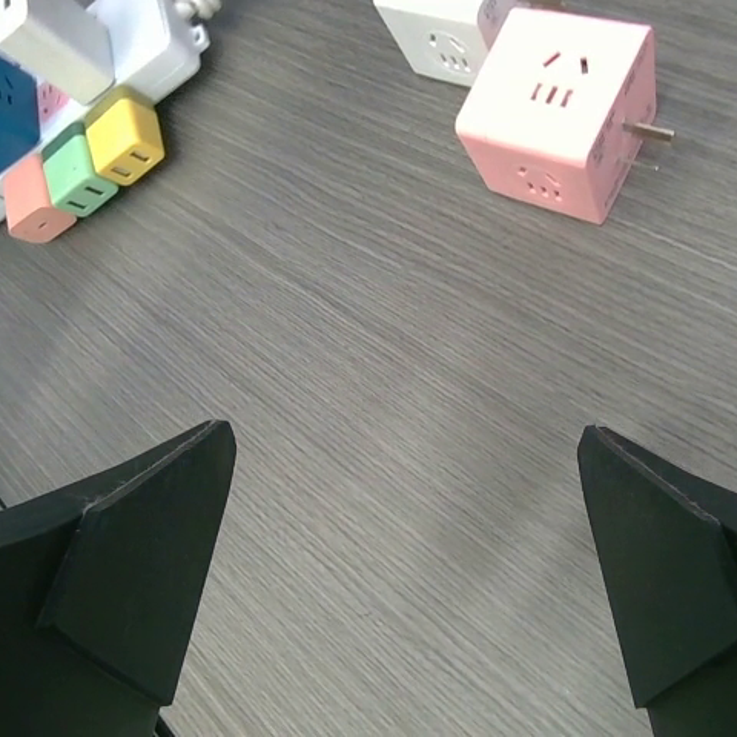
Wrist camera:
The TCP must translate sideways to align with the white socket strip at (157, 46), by 5.9 inches left.
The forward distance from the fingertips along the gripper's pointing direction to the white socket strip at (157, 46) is 11.3 inches.
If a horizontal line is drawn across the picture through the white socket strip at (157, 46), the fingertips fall below it.
